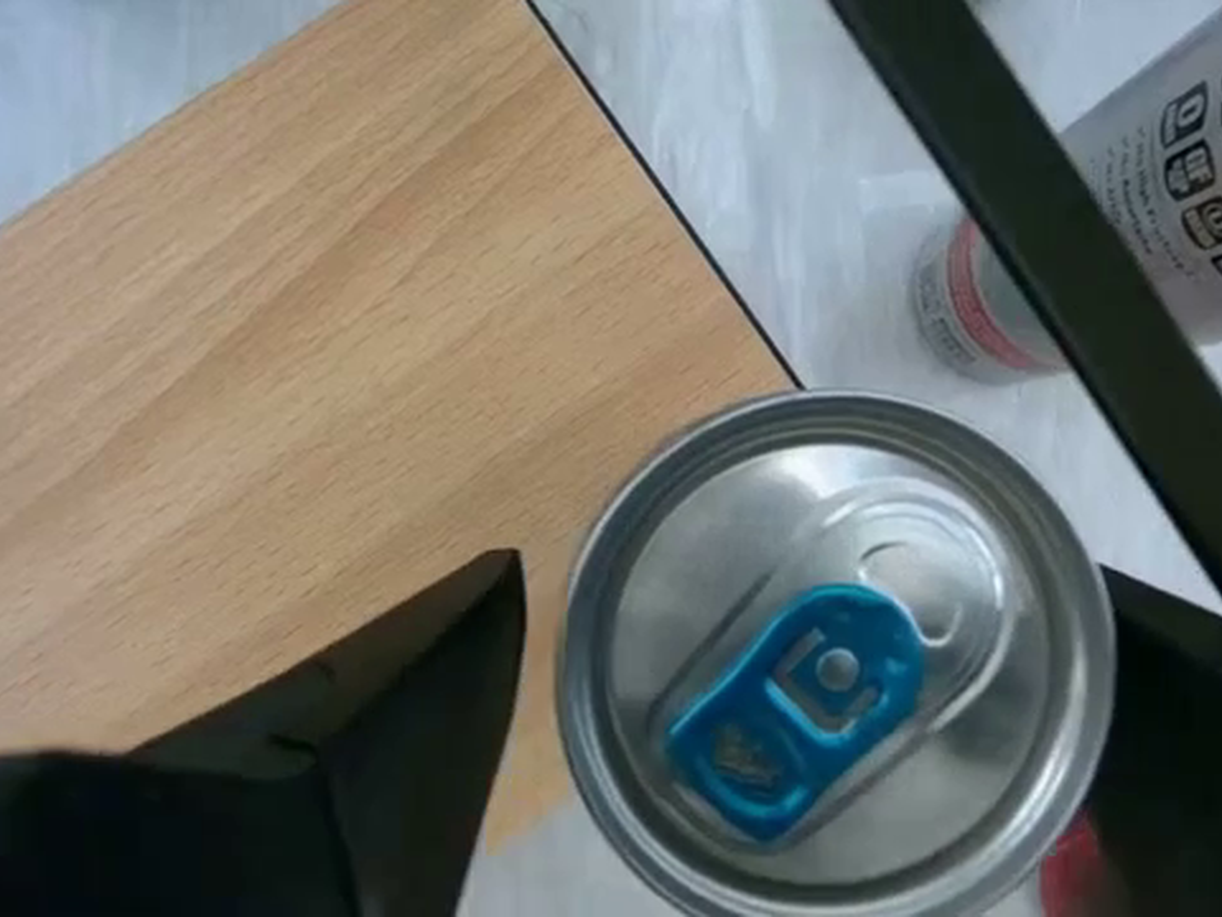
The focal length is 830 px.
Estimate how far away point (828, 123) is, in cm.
25.6
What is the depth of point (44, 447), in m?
0.189
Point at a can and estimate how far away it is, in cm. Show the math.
Location: (833, 691)
Endpoints: (561, 654), (1113, 654)
Size in the image = 1113 - 561 = 552 px
Real size ≈ 5.4 cm
Distance from the camera = focal length * real size / size in the image = 830 * 5.4 / 552 = 8.1 cm
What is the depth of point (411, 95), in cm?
19.6
